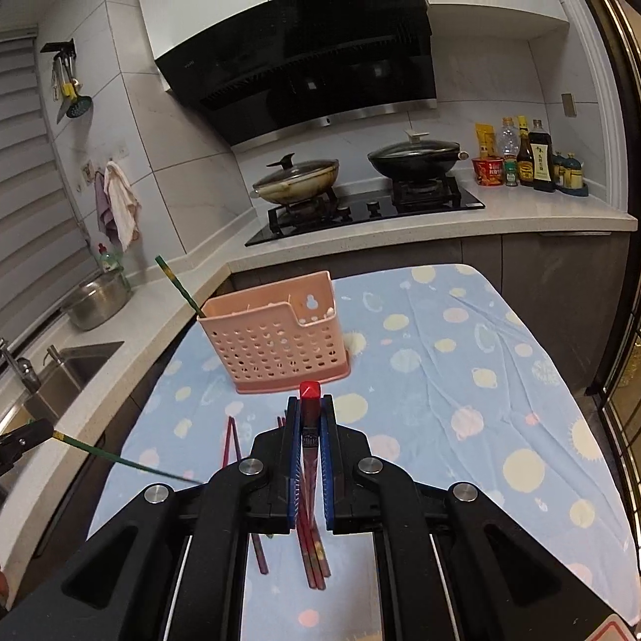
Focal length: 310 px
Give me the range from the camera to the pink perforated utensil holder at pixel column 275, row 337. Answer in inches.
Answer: 15.9
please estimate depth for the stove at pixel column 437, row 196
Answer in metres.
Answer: 0.843
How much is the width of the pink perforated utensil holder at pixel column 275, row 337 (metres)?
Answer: 0.180
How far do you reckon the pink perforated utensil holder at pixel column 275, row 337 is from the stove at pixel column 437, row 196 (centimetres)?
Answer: 76.0
